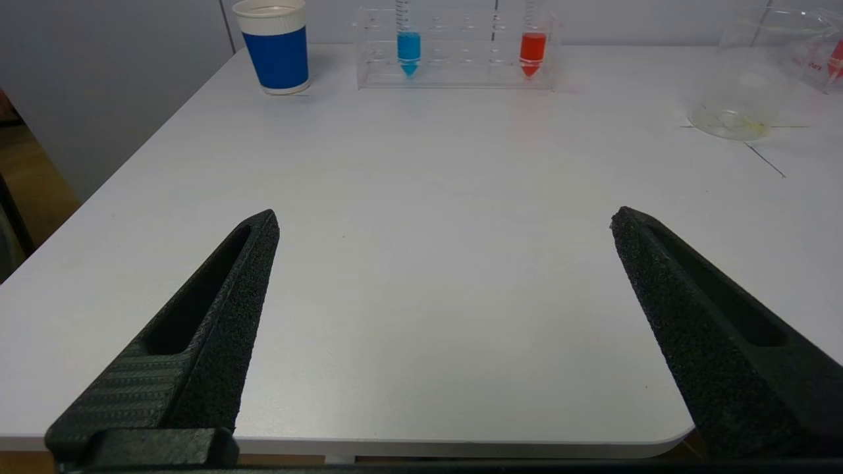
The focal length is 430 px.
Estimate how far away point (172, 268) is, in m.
0.294
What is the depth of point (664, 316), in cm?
9.6
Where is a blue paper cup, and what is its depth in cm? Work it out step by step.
Pixel: (285, 70)
Edges: (247, 48), (306, 44)
Apparent size = sqrt((306 - 247)^2 + (48 - 44)^2) = 59 px
Actual size ≈ 6.4 cm
Depth = focal length * actual size / apparent size = 430 * 6.4 / 59 = 46.6 cm
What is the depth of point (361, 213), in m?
0.337
